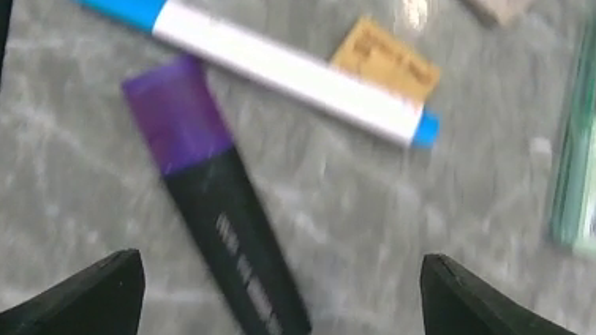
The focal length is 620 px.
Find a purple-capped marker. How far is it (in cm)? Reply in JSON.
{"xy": [173, 106], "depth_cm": 19.4}
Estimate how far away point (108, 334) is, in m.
0.124
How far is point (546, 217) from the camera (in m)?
0.222
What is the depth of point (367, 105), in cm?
19.2
